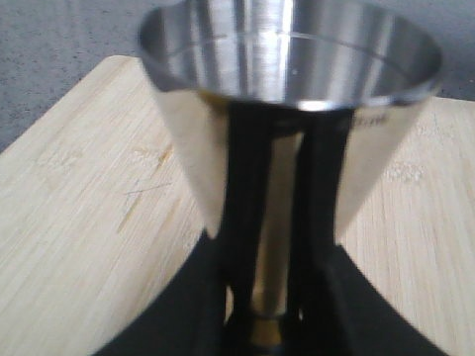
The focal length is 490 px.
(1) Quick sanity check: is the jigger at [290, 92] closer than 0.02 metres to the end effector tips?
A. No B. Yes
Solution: A. No
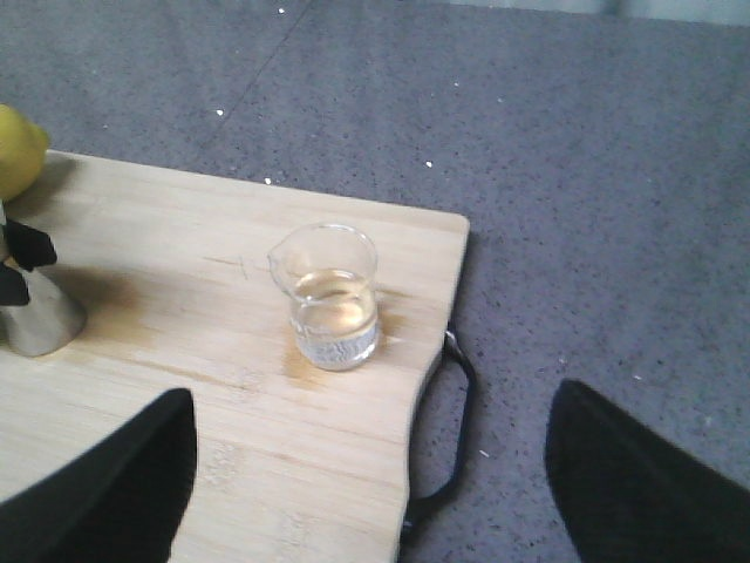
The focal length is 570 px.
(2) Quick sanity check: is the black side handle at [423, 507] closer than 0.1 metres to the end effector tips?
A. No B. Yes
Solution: A. No
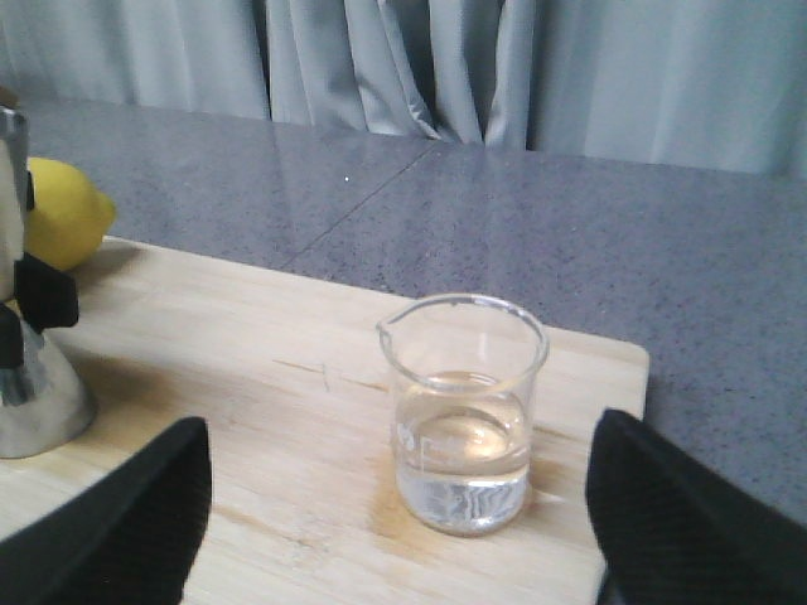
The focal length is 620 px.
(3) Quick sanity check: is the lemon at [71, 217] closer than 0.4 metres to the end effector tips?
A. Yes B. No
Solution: A. Yes
